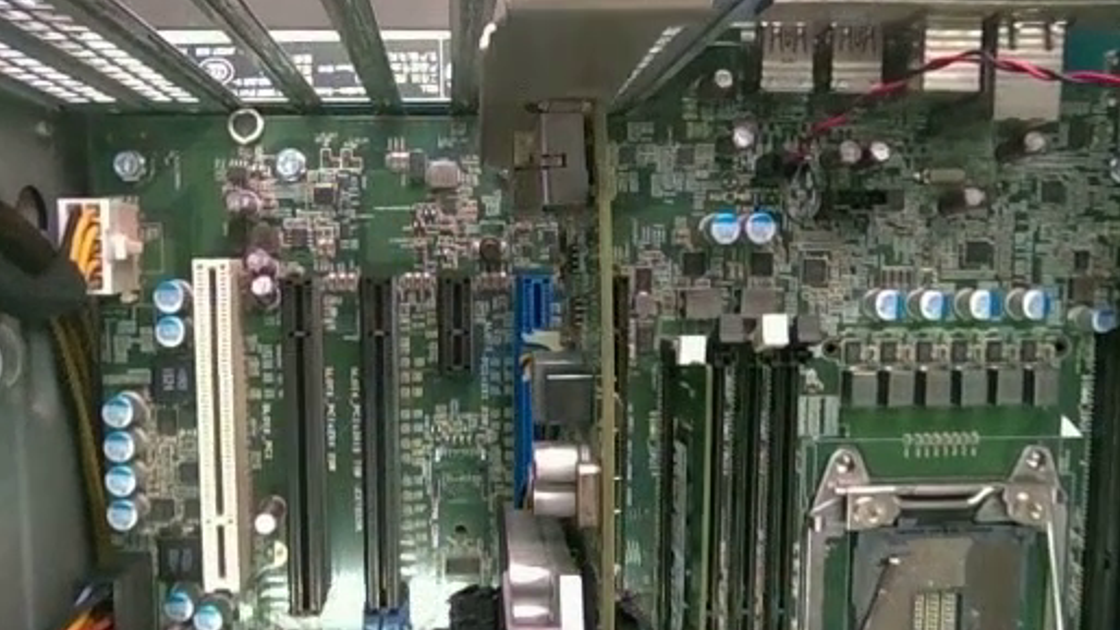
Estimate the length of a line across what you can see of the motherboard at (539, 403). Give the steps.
True size ≈ 27.2 cm
Edge pixels: (103, 383), (1091, 429)
Apparent size = √((1091 − 103)² + (429 − 383)²) = 989 px
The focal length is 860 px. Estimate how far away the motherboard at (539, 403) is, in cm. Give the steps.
Depth = focal length × true size ÷ apparent size = 860 × 27.2 ÷ 989 = 23.7 cm
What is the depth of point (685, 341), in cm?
21.2
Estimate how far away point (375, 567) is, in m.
0.232
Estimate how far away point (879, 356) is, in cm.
23.4
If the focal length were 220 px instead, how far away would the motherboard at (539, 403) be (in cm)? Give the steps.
Depth = focal length × true size ÷ apparent size = 220 × 27.2 ÷ 989 = 6.1 cm
